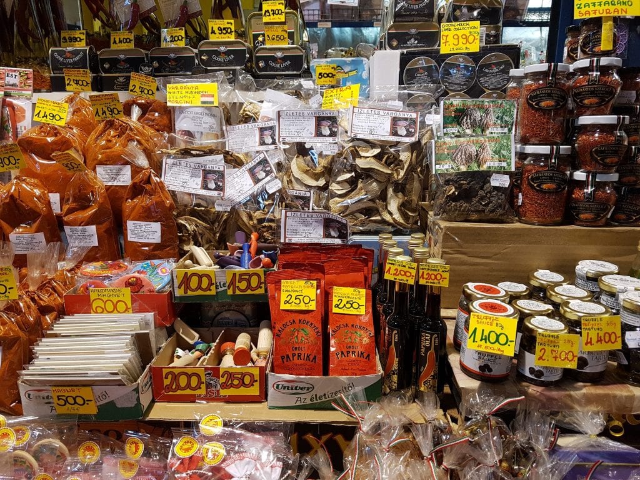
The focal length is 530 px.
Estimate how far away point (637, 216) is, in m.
1.060
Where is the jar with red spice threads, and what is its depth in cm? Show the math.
Location: (544, 104)
Endpoints: (538, 144), (550, 63)
Span in the image = √((550 − 538)² + (144 − 63)²) = 82 px
Physical span ≈ 15.9 cm
Depth = focal length × physical span / span in the image = 530 × 15.9 / 82 = 102.8 cm
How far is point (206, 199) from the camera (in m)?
1.231
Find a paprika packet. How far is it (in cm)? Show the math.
Location: (296, 324)
Endpoints: (294, 269), (299, 374)
Span in the image = √((299 − 294)² + (374 − 269)²) = 105 px
Physical span ≈ 19.1 cm
Depth = focal length × physical span / span in the image = 530 × 19.1 / 105 = 96.4 cm
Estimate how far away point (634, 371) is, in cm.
86.6
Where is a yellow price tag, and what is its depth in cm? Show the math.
Location: (492, 334)
Endpoints: (469, 328), (515, 339)
Span in the image = √((515 − 469)² + (339 − 328)²) = 47 px
Physical span ≈ 7.3 cm
Depth = focal length × physical span / span in the image = 530 × 7.3 / 47 = 82.3 cm
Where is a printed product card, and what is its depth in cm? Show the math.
Location: (477, 117)
Endpoints: (442, 118), (514, 115)
Span in the image = √((514 − 442)² + (118 − 115)²) = 72 px
Physical span ≈ 15.0 cm
Depth = focal length × physical span / span in the image = 530 × 15.0 / 72 = 110.4 cm
